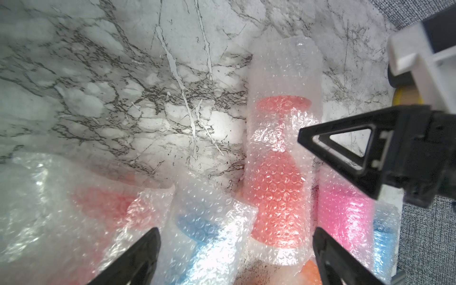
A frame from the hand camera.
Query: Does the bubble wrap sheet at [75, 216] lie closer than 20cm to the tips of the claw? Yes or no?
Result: Yes.
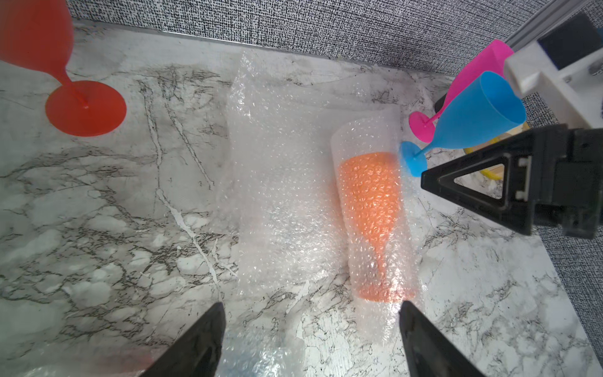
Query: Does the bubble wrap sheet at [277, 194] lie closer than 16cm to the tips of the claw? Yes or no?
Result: No.
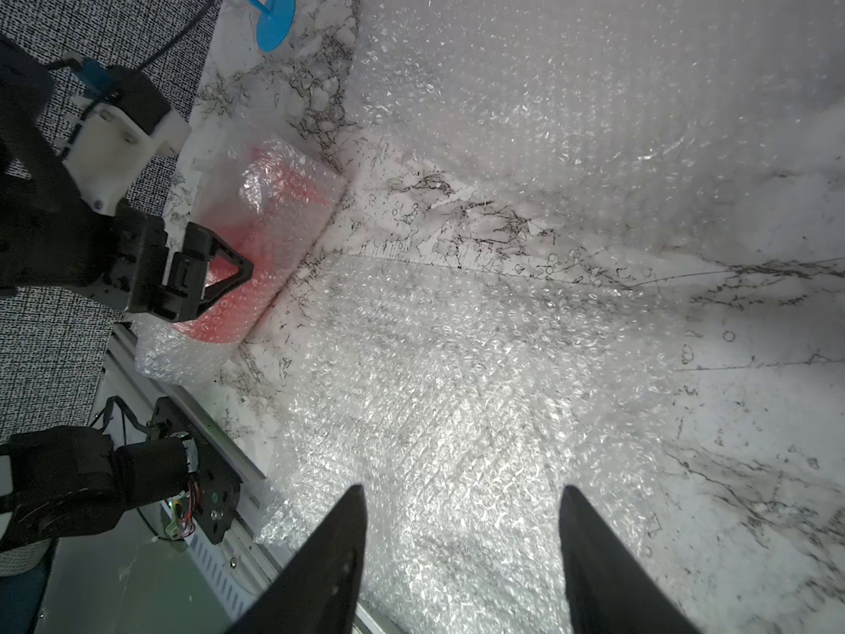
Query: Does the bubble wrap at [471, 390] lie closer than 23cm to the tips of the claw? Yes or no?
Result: Yes.
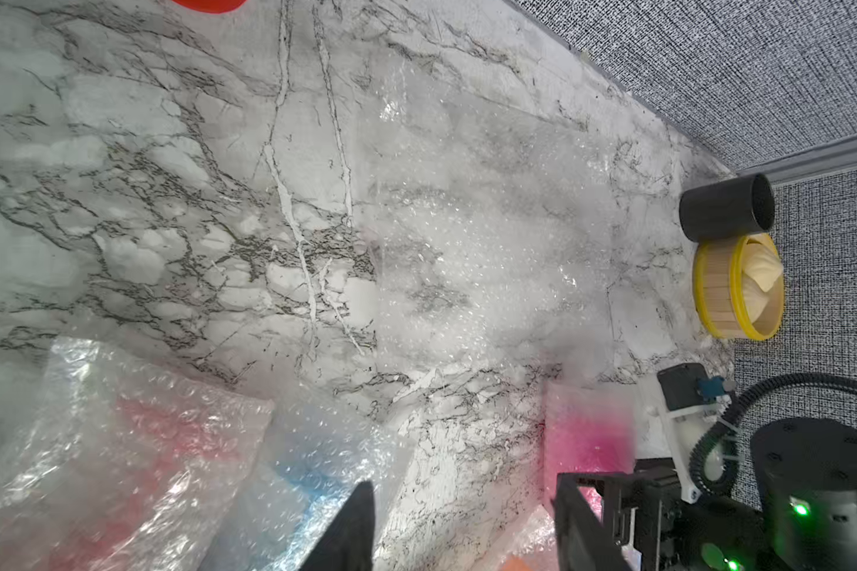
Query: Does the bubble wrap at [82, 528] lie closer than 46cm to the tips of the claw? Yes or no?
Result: Yes.
